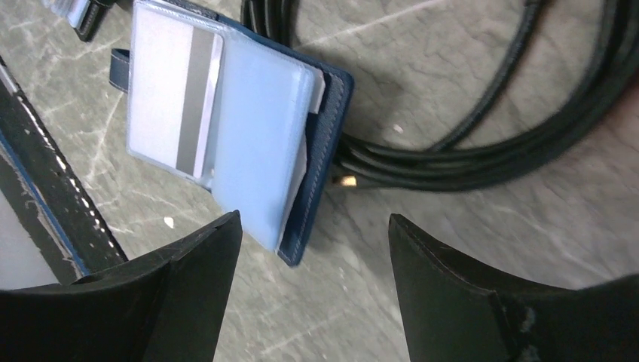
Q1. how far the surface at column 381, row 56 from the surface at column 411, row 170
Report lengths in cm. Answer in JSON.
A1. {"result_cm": 5.4}

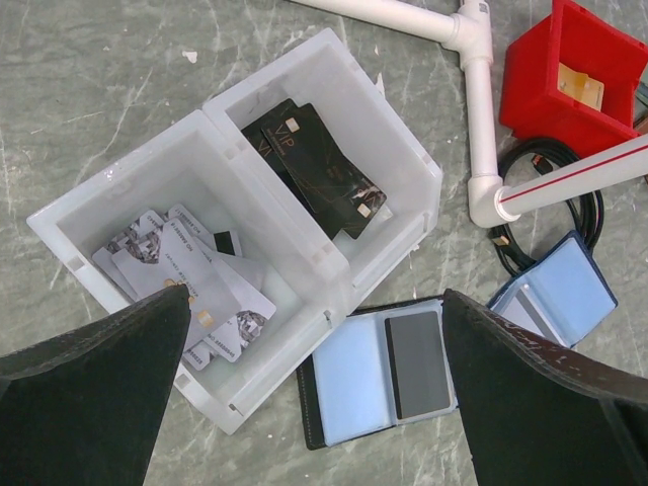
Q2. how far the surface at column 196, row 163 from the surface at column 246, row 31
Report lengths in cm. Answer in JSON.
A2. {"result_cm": 14.6}

